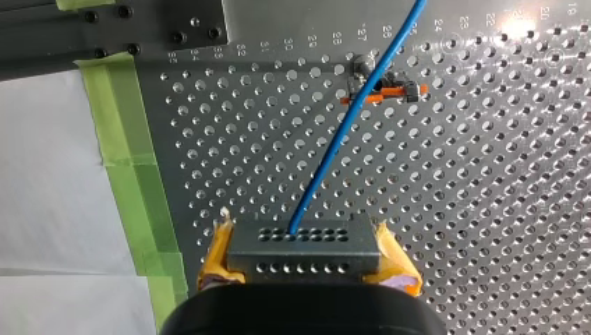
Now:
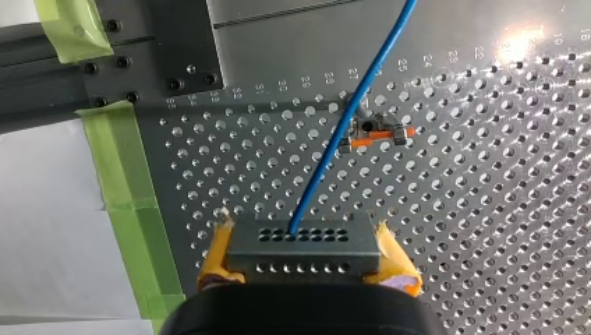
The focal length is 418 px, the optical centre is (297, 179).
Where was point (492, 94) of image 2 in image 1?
[501, 63]
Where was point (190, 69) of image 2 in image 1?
[193, 21]
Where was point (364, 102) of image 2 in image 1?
[371, 65]
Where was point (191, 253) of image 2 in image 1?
[189, 212]
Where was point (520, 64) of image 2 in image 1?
[531, 34]
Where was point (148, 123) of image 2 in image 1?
[148, 77]
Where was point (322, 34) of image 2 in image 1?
out of view
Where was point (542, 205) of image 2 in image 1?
[542, 179]
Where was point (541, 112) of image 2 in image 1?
[548, 84]
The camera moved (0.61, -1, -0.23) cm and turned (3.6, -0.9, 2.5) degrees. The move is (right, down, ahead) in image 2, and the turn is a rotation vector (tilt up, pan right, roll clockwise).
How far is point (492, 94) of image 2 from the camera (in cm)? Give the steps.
Same point in image 1: (501, 63)
Lens distortion: small
With the camera's turn undone = (501, 63) rotated by (-3.6, 0.9, -2.5) degrees = (501, 81)
Disparity in y = 81 - 94 = -13 px
Pixels from centre = 81 - 179 = -98 px
Depth = (focal length * move down - pixels from centre * move ahead) / disparity = (418 * (-1) - (-98) * (-0.23)) / (-13) = (-418 - 22.54) / (-13) = -440.54 / (-13) = 33.9 cm
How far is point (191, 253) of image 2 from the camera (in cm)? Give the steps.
Same point in image 1: (189, 212)
Lens distortion: small
With the camera's turn undone = (189, 212) rotated by (-3.6, 0.9, -2.5) degrees = (197, 243)
Disparity in y = 243 - 253 = -10 px
Pixels from centre = 243 - 179 = 64 px
Depth = (focal length * move down - pixels from centre * move ahead) / disparity = (418 * (-1) - 64 * (-0.23)) / (-10) = (-418 - (-14.72)) / (-10) = -403.28 / (-10) = 40.3 cm
